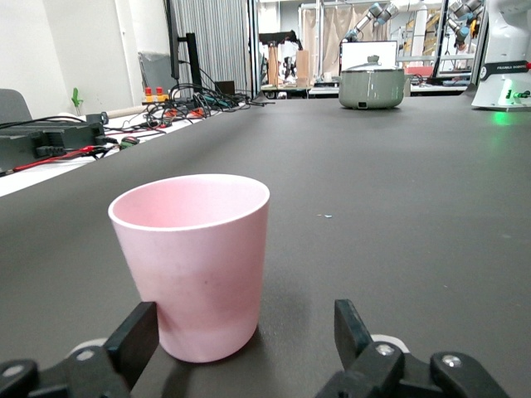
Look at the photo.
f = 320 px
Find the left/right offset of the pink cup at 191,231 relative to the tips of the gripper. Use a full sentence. Compared with the fingertips, the pink cup at 191,231 sits off to the side by 1.9 centimetres left.
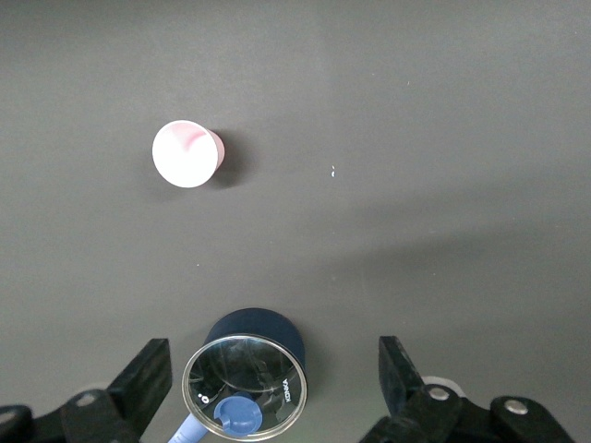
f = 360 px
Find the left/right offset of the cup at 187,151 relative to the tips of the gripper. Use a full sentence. Compared with the fingertips, the cup at 187,151 sits off to the side by 13.9 centimetres left.
